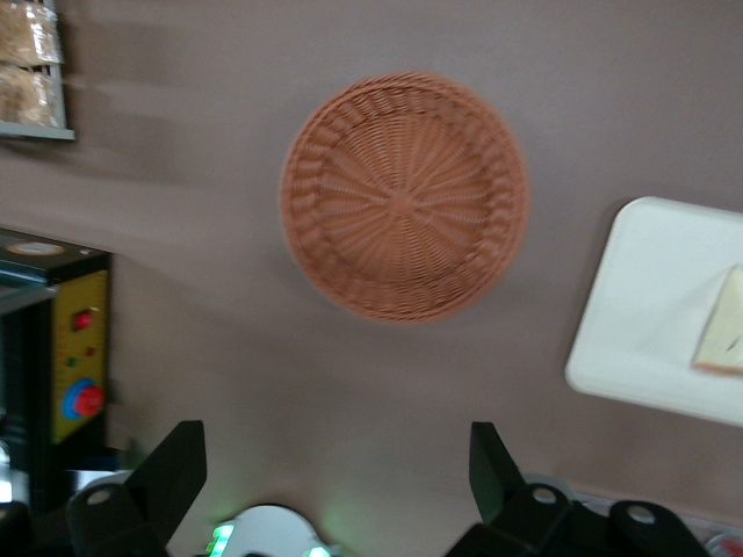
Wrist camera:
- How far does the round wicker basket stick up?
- The round wicker basket stands 5.6 cm high.
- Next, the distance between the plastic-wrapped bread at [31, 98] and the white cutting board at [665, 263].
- A straight line from the plastic-wrapped bread at [31, 98] to the white cutting board at [665, 263] would be 81.7 cm long.
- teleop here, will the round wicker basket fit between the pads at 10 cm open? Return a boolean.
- false
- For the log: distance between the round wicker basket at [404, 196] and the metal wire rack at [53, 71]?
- Going straight from the round wicker basket at [404, 196] to the metal wire rack at [53, 71] covers 46.3 cm.
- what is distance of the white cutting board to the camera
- From where the picture was taken, the white cutting board is about 56.6 cm away.
